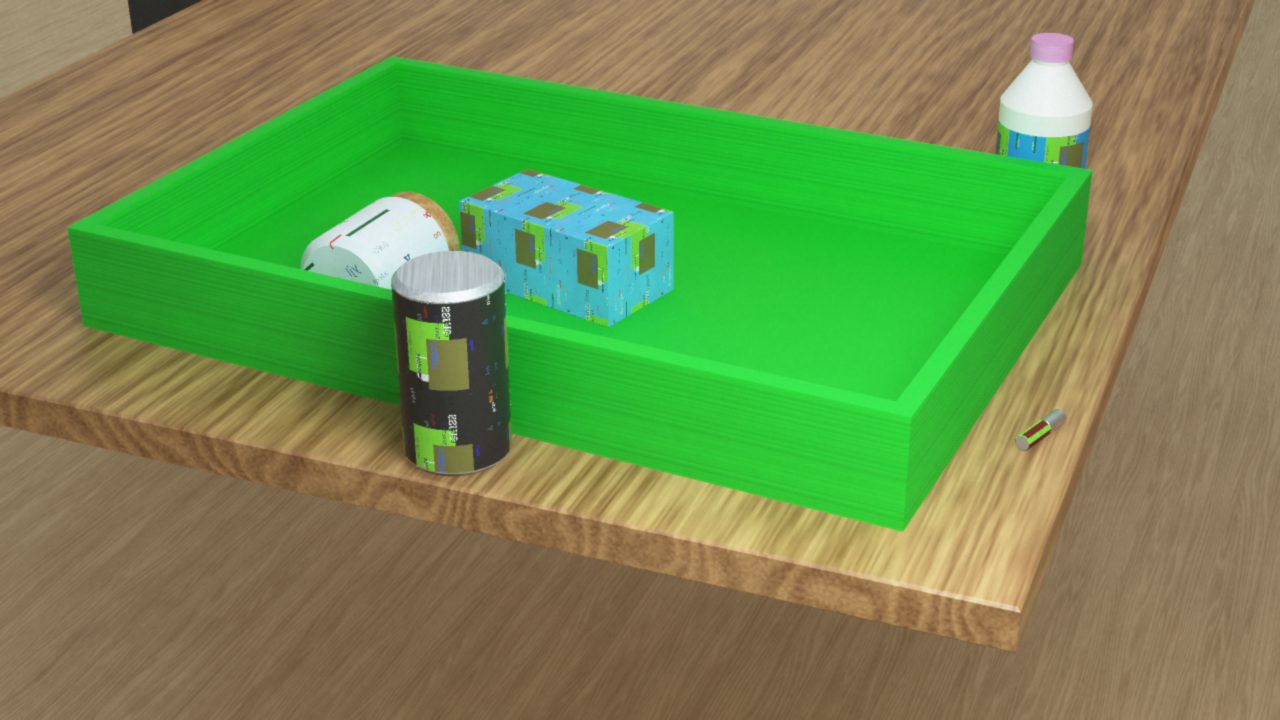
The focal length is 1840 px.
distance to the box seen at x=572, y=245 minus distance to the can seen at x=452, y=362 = 0.20m
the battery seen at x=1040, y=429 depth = 1.13m
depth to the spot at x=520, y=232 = 1.28m
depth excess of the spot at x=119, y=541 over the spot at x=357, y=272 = 0.96m
